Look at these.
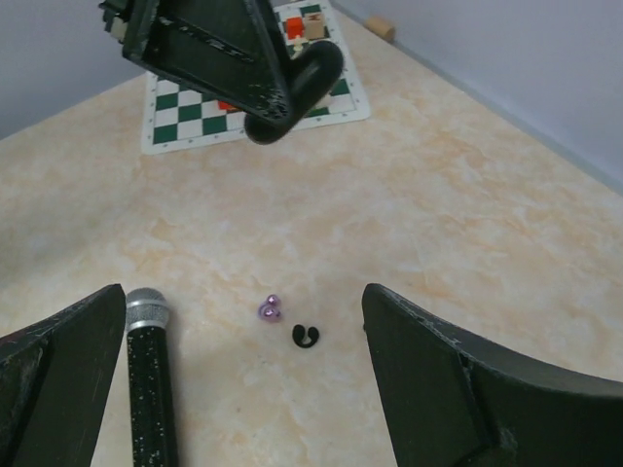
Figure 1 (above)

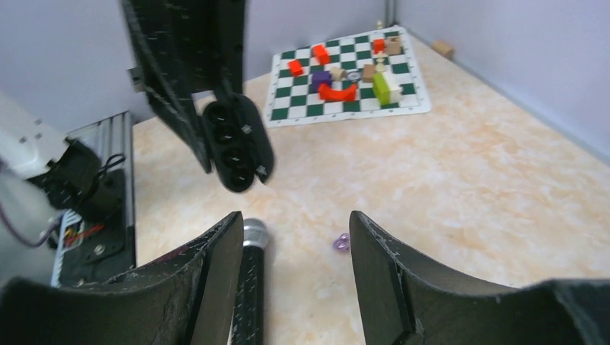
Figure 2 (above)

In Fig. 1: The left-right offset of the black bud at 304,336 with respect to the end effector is 0.05 m to the right.
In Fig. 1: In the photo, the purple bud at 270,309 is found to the right of the gripper.
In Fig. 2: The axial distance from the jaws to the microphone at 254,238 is 0.13 m.
